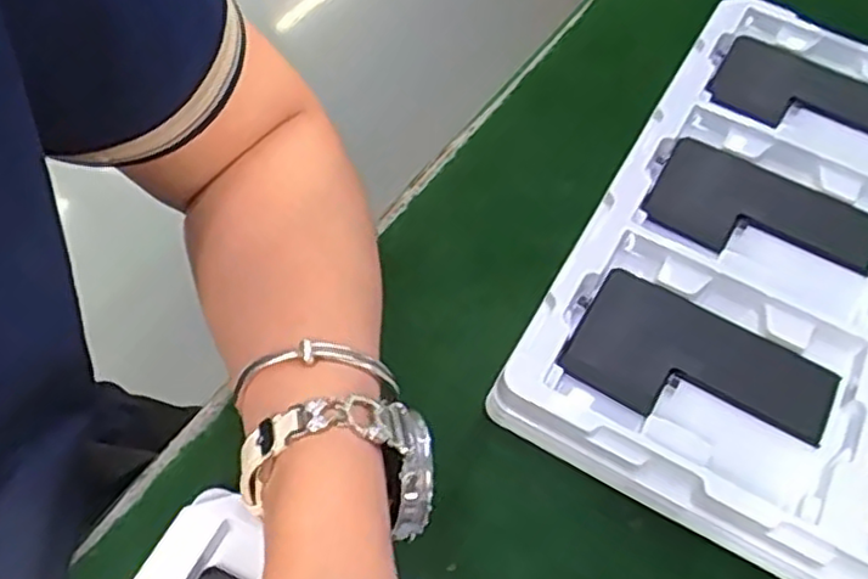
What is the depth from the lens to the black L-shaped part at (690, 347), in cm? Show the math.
Edges: (580, 318), (821, 436)
Physical size parallel to the image plane ≈ 11.4 cm
Size in the image = √((821 - 580)² + (436 - 318)²) = 268 px
Focal length ≈ 780 px
Depth = focal length · physical size / size in the image = 780 · 11.4 / 268 = 33.2 cm
